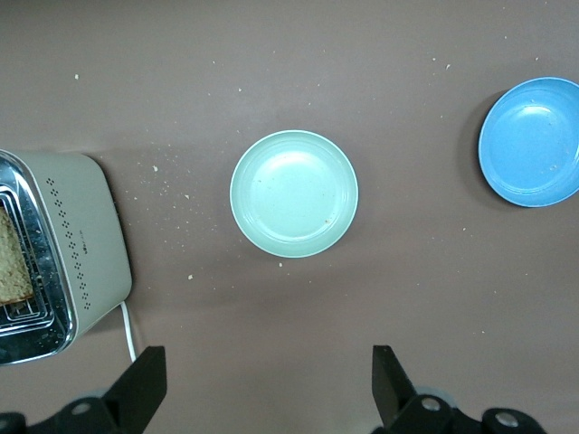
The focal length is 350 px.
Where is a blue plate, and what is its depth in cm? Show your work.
Position in the image: (529, 133)
Endpoints: (528, 80), (528, 206)
Apparent size = 206 − 80 = 126 px
Physical size ≈ 19.2 cm
Distance = focal length × physical size / apparent size = 350 × 19.2 / 126 = 53.3 cm
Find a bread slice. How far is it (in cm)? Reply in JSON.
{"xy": [14, 278], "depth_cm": 38.5}
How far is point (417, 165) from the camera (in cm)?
55.9
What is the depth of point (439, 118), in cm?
54.8
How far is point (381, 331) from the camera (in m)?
0.604
